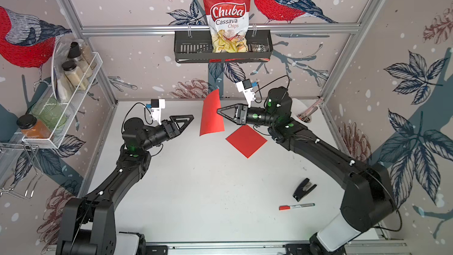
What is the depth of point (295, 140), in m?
0.593
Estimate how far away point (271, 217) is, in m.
0.835
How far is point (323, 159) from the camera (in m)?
0.526
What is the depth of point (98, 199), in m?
0.462
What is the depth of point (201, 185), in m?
0.912
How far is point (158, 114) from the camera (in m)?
0.727
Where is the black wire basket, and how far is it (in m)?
(190, 46), 0.956 m
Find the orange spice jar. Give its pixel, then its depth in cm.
(31, 127), 60.6 cm
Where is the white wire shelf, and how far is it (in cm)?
(54, 119), 67.1 cm
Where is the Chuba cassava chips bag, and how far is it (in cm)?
(227, 11), 80.9 cm
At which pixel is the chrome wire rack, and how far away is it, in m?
(10, 169), 0.654 m
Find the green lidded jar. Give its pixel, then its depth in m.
(48, 111), 0.733 m
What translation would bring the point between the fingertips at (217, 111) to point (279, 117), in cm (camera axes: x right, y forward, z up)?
17.7, -10.0, -2.0
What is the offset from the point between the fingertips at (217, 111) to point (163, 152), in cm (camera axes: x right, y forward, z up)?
-17.8, -0.6, -13.7
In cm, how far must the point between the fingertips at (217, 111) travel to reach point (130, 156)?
30.7
